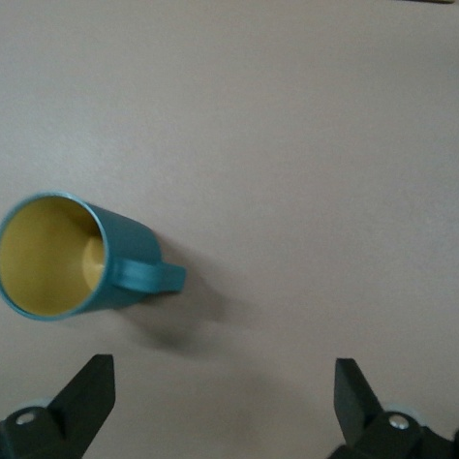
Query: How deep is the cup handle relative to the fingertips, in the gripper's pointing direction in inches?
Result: 3.0
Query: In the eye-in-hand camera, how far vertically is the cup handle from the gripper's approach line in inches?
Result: 1.2 up
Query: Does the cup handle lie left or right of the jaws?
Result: left
